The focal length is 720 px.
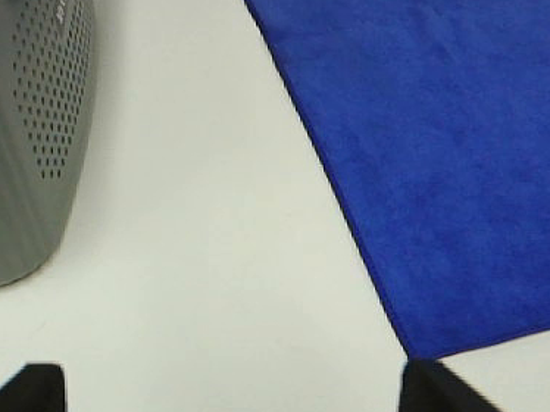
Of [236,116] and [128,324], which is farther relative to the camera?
[236,116]

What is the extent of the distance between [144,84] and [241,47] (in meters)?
0.089

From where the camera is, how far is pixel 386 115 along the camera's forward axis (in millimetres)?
543

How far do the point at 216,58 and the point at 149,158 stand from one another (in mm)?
125

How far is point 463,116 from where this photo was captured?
21.26 inches

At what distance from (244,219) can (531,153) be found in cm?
20.3

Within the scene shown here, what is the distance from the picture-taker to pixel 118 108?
21.99 inches

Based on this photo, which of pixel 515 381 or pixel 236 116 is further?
pixel 236 116

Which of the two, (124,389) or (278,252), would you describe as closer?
(124,389)

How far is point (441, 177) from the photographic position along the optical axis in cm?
50.0

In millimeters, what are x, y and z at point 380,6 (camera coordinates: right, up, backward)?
(90, 171, -638)

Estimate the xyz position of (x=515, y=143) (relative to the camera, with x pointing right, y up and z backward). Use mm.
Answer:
(167, 43, -521)

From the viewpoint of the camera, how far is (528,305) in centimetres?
43.0

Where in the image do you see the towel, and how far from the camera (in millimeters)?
(483,108), 547 millimeters

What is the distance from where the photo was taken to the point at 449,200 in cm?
48.5

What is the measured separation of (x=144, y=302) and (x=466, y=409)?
35.3 centimetres

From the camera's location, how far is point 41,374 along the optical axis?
106 mm

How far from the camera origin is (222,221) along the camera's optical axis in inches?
18.81
